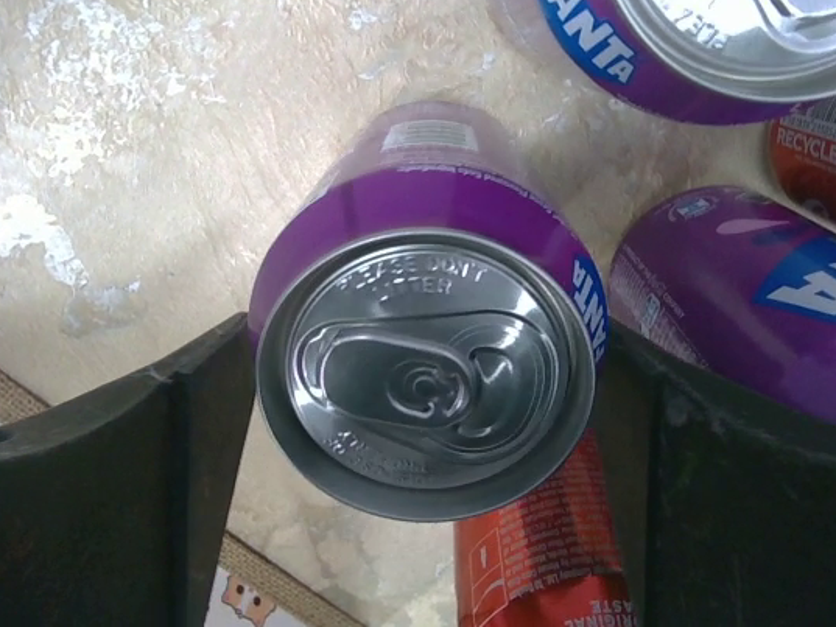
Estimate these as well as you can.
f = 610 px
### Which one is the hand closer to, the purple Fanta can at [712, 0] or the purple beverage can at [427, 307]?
the purple beverage can

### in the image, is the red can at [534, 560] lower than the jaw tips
yes

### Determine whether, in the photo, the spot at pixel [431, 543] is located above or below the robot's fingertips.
below

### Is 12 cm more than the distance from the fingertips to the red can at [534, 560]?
yes

